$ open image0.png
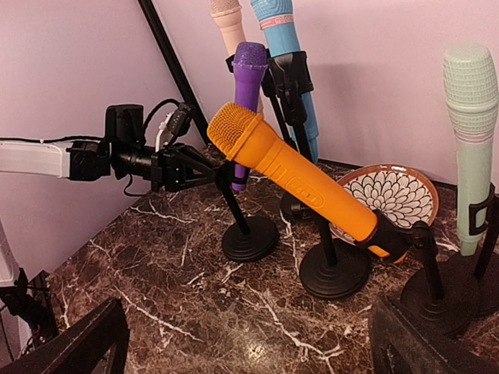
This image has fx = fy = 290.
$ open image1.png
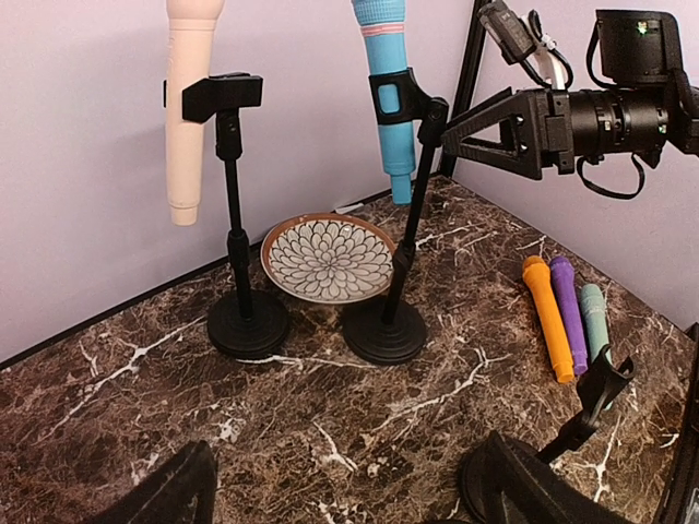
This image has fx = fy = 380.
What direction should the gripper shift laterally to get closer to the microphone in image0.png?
right
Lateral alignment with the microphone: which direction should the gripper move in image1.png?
left
